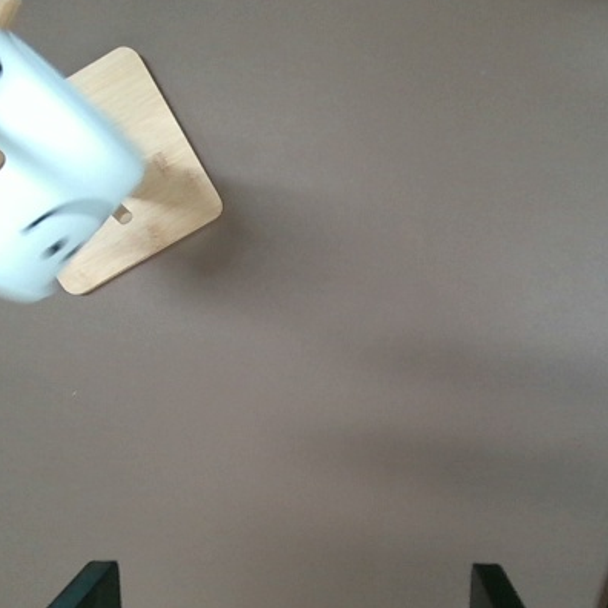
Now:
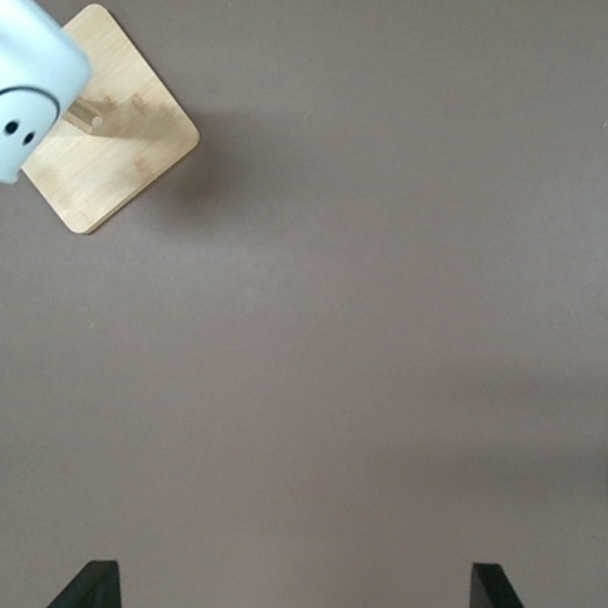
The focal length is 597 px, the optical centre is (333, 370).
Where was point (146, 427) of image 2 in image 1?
[120, 508]
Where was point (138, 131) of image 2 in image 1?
[157, 194]
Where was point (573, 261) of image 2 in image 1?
[592, 395]
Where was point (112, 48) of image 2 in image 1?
[140, 98]
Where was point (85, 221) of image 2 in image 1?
[82, 282]
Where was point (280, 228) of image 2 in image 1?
[296, 318]
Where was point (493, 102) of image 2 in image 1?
[538, 221]
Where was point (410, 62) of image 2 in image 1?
[459, 165]
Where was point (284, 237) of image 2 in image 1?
[300, 328]
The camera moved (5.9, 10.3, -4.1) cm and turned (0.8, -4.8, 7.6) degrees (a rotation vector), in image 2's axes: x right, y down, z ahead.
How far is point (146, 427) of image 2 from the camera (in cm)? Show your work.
In image 1: (120, 508)
Lens distortion: small
Without the rotation = (120, 508) rotated by (-0.8, 4.8, -7.6) degrees = (194, 536)
Shift in y = 536 - 427 = 109 px
Pixels from centre = 536 - 370 = 166 px
Depth = (focal length * move down - pixels from centre * move ahead) / shift = (597 * 10.3 - 166 * (-4.1)) / 109 = (6149.1 - (-680.6)) / 109 = 6829.7 / 109 = 62.7 cm
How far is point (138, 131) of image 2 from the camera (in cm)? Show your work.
In image 1: (157, 194)
Lens distortion: small
Without the rotation = (157, 194) rotated by (-0.8, 4.8, -7.6) degrees = (190, 228)
Shift in y = 228 - 131 = 97 px
Pixels from centre = 228 - 370 = -142 px
Depth = (focal length * move down - pixels from centre * move ahead) / shift = (597 * 10.3 - (-142) * (-4.1)) / 97 = (6149.1 - 582.2) / 97 = 5566.9 / 97 = 57.4 cm
